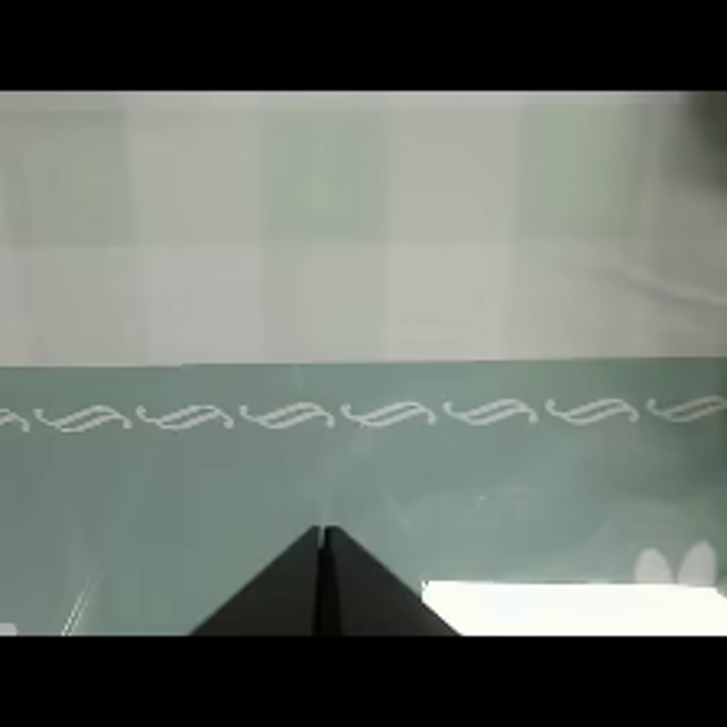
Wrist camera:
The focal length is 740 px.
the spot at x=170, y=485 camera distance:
11 inches
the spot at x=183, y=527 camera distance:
11 inches
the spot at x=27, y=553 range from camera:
12 inches
